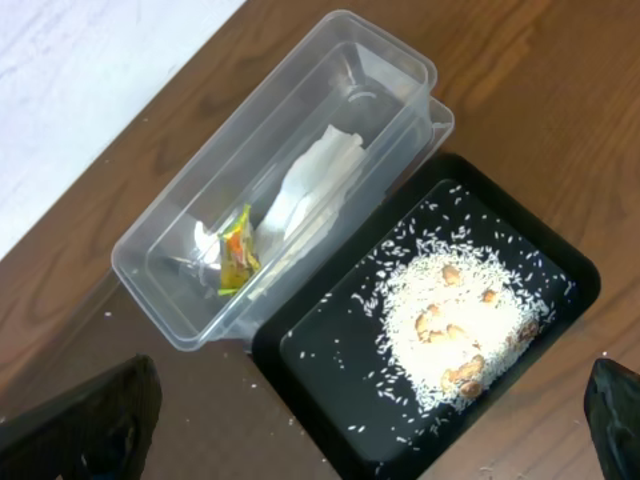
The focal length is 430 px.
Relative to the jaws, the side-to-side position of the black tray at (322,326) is five centimetres to the left.
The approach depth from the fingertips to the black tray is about twenty-eight centimetres.
